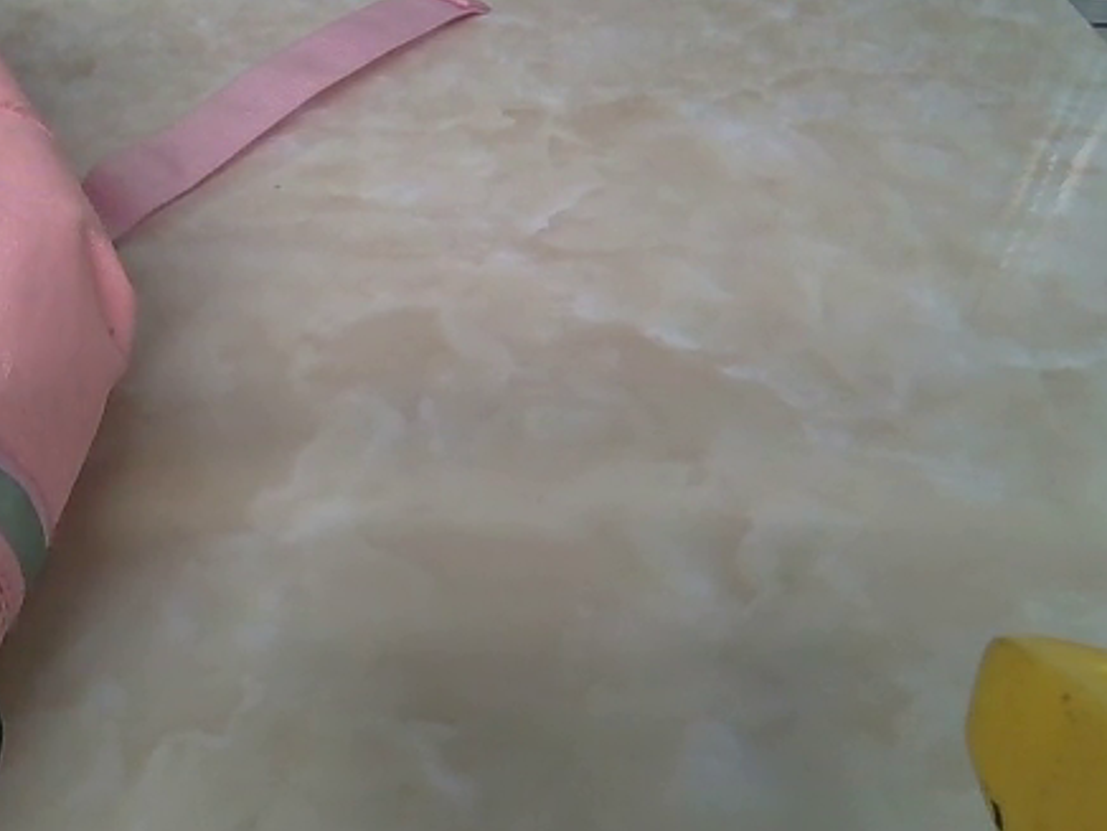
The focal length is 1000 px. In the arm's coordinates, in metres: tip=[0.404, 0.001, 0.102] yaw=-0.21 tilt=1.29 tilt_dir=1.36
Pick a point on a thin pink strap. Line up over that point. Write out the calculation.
Thin pink strap: at (153, 174)
Where the gripper would land: below the image
Gap right in the image ≈ -0.100 m
Gap up in the image ≈ 0.208 m
Image right, in the arm's axes = (cos(yaw), sin(yaw)) = (cos(-0.21), sin(-0.21)) = (0.978, -0.208)
Image up, in the arm's axes = (-sin(yaw), cos(yaw)) = (0.208, 0.978)
Move = gap right × image right + gap up × image up = -0.100 × (0.978, -0.208) + 0.208 × (0.208, 0.978) = (-0.055, 0.224) m
Goal = tip + move = (0.404, 0.001) + (-0.055, 0.224) = (0.349, 0.225) m
Distance to move = √((-0.055)² + 0.224²) = 0.231 m
Lined up to begin with (within 0.02 m)? 0.231 ≥ 0.02, so no
